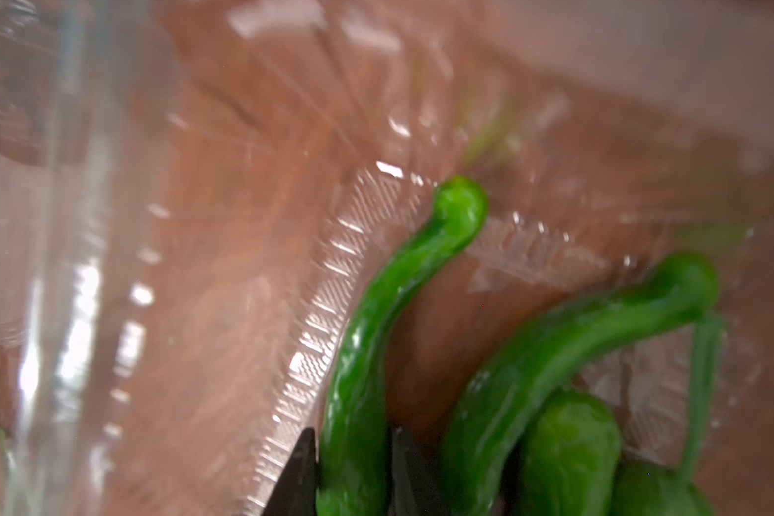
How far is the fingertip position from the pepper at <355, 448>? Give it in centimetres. About 1.6 centimetres straight-line.
